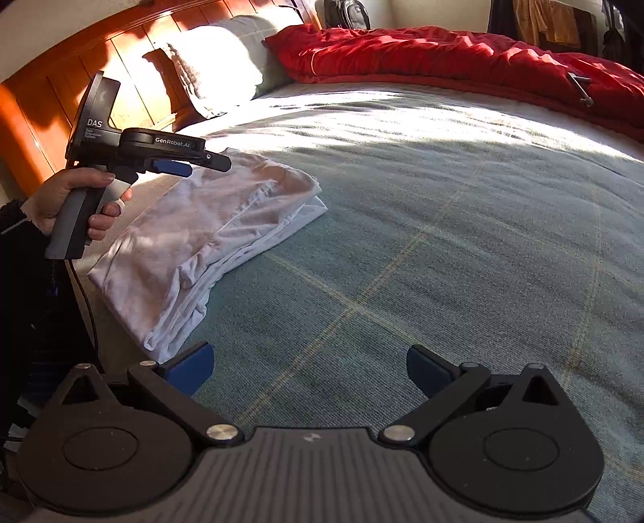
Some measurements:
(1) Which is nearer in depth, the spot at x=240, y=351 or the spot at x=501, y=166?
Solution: the spot at x=240, y=351
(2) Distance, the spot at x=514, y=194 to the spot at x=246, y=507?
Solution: 0.348 metres
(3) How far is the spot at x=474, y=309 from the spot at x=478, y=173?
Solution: 0.202 metres
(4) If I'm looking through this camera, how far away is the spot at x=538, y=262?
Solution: 0.199 metres
